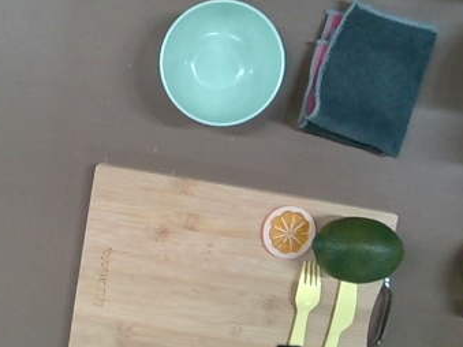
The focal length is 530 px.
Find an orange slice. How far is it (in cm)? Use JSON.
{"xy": [287, 230], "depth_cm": 56.3}
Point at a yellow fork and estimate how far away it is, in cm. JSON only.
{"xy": [309, 291], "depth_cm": 56.7}
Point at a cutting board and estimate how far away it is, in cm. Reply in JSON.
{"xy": [185, 306], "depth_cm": 57.9}
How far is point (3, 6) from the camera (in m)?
0.55
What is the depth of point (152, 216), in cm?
56.7
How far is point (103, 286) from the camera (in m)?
0.58
